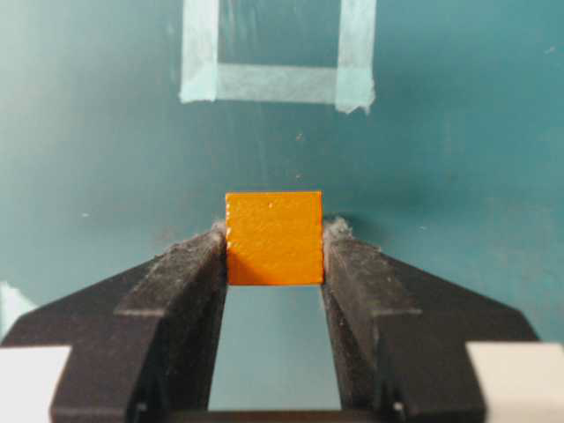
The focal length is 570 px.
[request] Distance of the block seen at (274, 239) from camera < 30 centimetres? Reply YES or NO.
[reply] YES.
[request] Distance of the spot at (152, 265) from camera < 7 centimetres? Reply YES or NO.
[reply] NO.
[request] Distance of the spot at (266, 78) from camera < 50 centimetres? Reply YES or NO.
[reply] YES.
